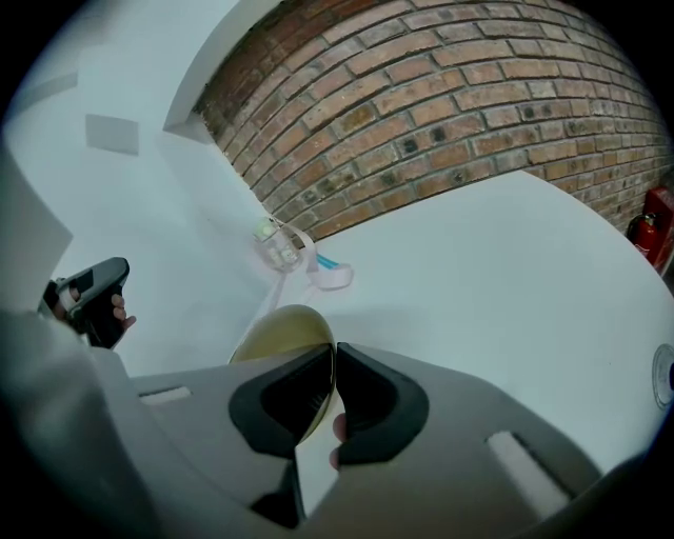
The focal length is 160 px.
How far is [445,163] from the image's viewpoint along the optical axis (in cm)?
31.8

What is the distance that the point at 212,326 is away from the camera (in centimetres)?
46.4

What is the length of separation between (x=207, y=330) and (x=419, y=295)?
64.8cm

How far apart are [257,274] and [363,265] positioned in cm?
36.6

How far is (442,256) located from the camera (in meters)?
0.232

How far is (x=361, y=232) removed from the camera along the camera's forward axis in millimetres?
450

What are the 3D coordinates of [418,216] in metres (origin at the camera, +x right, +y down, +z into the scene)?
(0.200, -0.124, 0.355)

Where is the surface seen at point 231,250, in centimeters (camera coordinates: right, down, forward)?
(-32.8, -5.3, 44.0)

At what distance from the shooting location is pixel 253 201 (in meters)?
0.523

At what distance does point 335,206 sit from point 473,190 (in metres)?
0.392

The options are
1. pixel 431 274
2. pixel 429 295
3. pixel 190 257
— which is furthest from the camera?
pixel 190 257

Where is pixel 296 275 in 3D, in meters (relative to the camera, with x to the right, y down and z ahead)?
(-0.120, 0.025, 0.466)

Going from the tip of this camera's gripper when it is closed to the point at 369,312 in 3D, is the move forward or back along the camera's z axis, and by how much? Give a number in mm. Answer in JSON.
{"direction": "forward", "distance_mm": 127}

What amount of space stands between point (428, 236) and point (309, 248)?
0.356m

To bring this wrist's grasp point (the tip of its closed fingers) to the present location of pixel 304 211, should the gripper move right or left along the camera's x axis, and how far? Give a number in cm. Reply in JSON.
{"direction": "left", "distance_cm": 10.2}

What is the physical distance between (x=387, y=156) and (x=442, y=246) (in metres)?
0.278

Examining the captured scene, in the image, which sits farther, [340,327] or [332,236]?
[332,236]

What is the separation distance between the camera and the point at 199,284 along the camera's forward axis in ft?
1.502

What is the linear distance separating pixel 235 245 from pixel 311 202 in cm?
28.0

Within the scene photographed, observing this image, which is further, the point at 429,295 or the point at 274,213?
the point at 274,213

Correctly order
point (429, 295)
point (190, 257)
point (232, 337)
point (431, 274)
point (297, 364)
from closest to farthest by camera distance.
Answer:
point (297, 364), point (429, 295), point (431, 274), point (190, 257), point (232, 337)

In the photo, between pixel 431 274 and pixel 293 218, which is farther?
pixel 293 218

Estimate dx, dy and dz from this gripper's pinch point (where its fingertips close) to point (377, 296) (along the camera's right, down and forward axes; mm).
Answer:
(73, -6, 142)

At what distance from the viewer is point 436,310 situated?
7.04 inches

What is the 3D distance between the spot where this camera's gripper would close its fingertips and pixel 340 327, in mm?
141

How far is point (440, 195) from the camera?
368 millimetres

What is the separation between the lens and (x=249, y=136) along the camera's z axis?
379 mm
